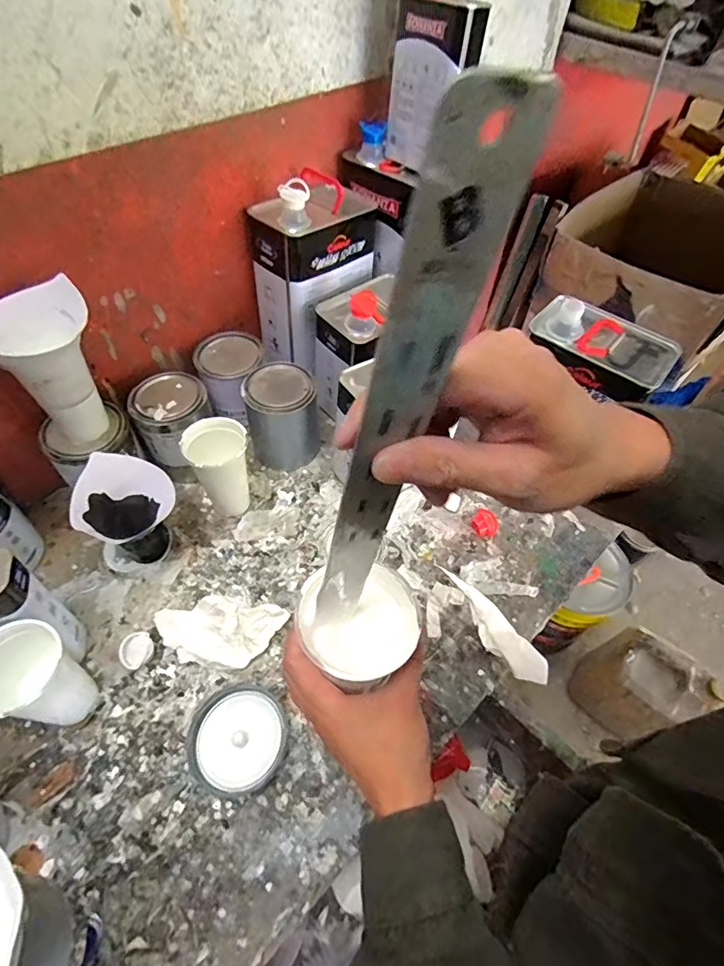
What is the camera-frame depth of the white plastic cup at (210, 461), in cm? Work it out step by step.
Edge pixels: (221, 417), (225, 517)
True size across the view ≈ 14.1 cm
Size in pixels = √((225 - 221)² + (517 - 417)²) = 100 px
Focal length ≈ 490 px
Distance = focal length × true size / size in pixels = 490 × 14.1 / 100 = 69.1 cm
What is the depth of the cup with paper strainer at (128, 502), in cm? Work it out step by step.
Edge pixels: (129, 455), (130, 562)
True size across the view ≈ 14.1 cm
Size in pixels = √((130 - 129)² + (562 - 455)²) = 107 px
Distance = focal length × true size / size in pixels = 490 × 14.1 / 107 = 64.6 cm
